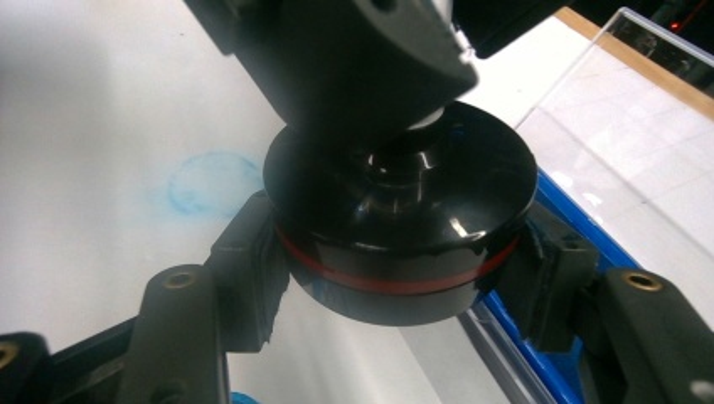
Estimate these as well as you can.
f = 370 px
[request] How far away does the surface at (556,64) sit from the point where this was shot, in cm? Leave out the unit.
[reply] 32.9
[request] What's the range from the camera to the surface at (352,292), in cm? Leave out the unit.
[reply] 7.5
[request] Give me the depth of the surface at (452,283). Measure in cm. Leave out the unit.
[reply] 7.2
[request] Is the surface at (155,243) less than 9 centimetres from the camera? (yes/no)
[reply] No
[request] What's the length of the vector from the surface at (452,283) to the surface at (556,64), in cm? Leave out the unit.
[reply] 33.4
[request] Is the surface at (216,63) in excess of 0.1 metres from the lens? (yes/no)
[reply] Yes
